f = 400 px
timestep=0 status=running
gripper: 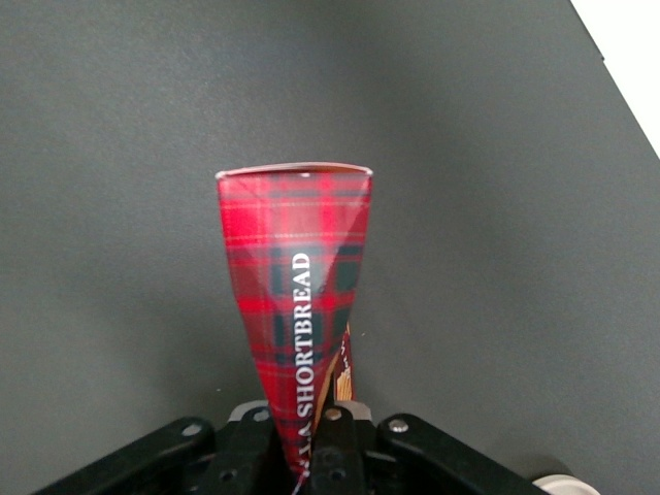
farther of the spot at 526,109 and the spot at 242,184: The spot at 526,109.
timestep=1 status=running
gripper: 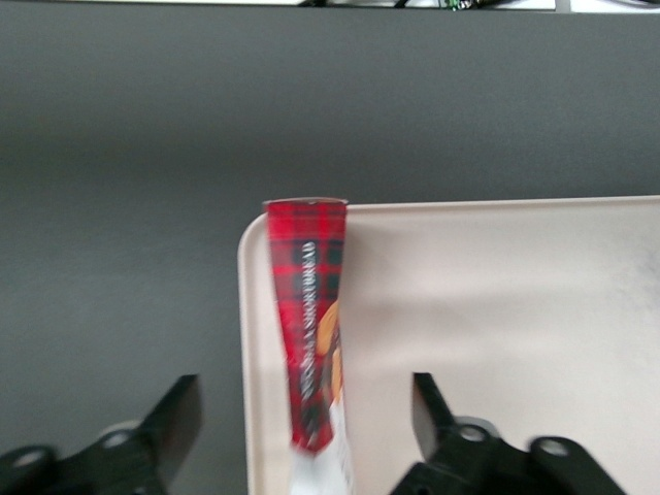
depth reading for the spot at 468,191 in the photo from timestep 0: 224 mm.
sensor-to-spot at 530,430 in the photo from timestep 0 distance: 240 mm.
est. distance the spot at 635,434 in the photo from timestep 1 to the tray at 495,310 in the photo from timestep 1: 151 mm.
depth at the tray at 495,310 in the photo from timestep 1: 307 mm.
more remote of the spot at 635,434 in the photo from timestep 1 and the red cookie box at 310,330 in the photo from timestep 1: The spot at 635,434 in the photo from timestep 1.
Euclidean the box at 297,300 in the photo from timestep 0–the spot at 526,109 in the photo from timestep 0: 201 mm.
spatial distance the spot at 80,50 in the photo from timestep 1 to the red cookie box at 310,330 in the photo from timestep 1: 273 mm.
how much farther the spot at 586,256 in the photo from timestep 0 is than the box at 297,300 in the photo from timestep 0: 145 mm.
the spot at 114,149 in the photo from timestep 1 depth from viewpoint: 289 mm.
